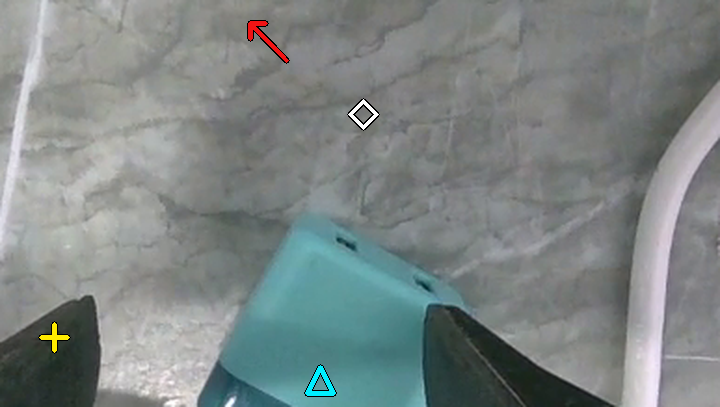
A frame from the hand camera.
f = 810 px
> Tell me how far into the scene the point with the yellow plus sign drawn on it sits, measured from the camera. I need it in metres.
0.12
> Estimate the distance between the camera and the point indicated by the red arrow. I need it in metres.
0.17
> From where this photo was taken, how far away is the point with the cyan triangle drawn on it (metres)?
0.16
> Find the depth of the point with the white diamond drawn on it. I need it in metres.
0.17
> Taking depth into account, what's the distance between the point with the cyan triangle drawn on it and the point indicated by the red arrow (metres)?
0.08
